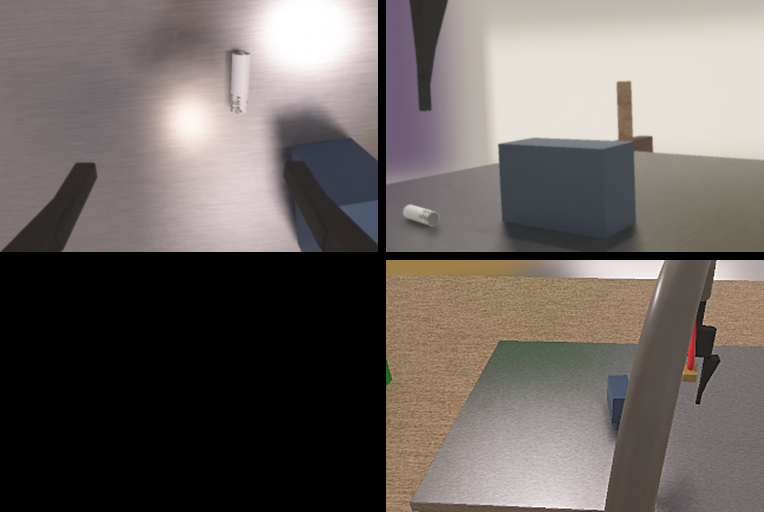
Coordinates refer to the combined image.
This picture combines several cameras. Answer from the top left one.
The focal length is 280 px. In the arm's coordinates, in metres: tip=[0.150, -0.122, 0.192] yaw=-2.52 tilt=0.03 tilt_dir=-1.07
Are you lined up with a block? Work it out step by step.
Block: pixel (351, 192)
Going straight down, the gripper lands at: (188, 92)
Gap right in the image ≈ 0.114 m
Gap up in the image ≈ -0.052 m
Image right, in the arm's axes = (cos(yaw), sin(yaw)) = (cos(-2.52), sin(-2.52)) = (-0.813, -0.582)
Image up, in the arm's axes = (-sin(yaw), cos(yaw)) = (0.582, -0.813)
Move = gap right × image right + gap up × image up = 0.114 × (-0.813, -0.582) + (-0.052) × (0.582, -0.813) = (-0.123, -0.024) m
Target = tip + move = (0.150, -0.122) + (-0.123, -0.024) = (0.027, -0.146) m
Length of the move = √((-0.123)² + (-0.024)²) = 0.125 m
Lined up (within 0.02 m)? 0.125 ≥ 0.02, so no
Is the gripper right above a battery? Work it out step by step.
Battery: pixel (240, 82)
Going straight down, the gripper lands at: (188, 92)
Gap right in the image ≈ 0.042 m
Gap up in the image ≈ 0.013 m
Image right, in the arm's axes = (cos(yaw), sin(yaw)) = (cos(-2.52), sin(-2.52)) = (-0.813, -0.582)
Image up, in the arm's axes = (-sin(yaw), cos(yaw)) = (0.582, -0.813)
Move = gap right × image right + gap up × image up = 0.042 × (-0.813, -0.582) + 0.013 × (0.582, -0.813) = (-0.027, -0.035) m
Target = tip + move = (0.150, -0.122) + (-0.027, -0.035) = (0.123, -0.157) m
Length of the move = √((-0.027)² + (-0.035)²) = 0.044 m
Lined up (within 0.02 m)? 0.044 ≥ 0.02, so no
